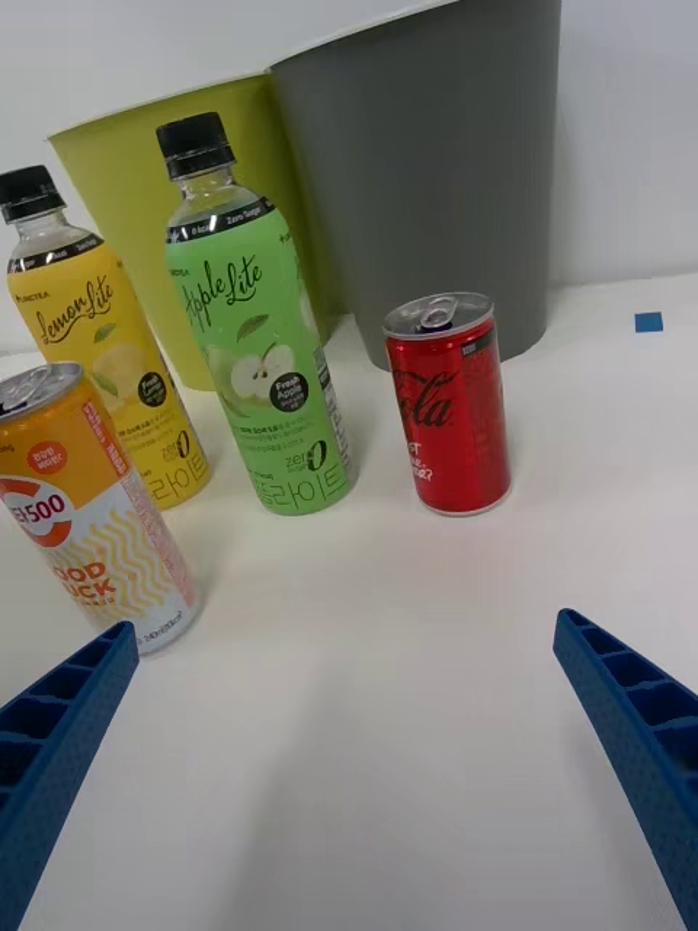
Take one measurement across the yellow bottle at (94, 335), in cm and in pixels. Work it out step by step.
Actual span ≈ 5.9 cm
Edges: (47, 360), (142, 312)
Span in the image = √((142 - 47)² + (360 - 312)²) = 106 px
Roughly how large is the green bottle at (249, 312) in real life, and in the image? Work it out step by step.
Actual span ≈ 20.3 cm
Edges: (185, 119), (315, 510)
Span in the image = √((315 - 185)² + (510 - 119)²) = 412 px
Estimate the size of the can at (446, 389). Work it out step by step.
Actual span ≈ 11.2 cm
Edges: (436, 296), (460, 514)
Span in the image = √((460 - 436)² + (514 - 296)²) = 219 px
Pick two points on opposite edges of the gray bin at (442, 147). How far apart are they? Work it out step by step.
Actual span ≈ 17.8 cm
Edges: (306, 193), (552, 173)
Span in the image = √((552 - 306)² + (193 - 173)²) = 247 px
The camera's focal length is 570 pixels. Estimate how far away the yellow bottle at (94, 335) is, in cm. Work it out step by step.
Distance from the camera = focal length · actual span / span in the image = 570 · 5.9 / 106 = 31.7 cm
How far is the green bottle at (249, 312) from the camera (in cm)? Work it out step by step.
Distance from the camera = focal length · actual span / span in the image = 570 · 20.3 / 412 = 28.1 cm
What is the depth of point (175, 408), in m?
0.36
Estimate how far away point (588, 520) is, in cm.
28.0
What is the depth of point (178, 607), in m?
0.27
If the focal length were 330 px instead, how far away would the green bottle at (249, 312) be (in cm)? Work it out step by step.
Distance from the camera = focal length · actual span / span in the image = 330 · 20.3 / 412 = 16.3 cm
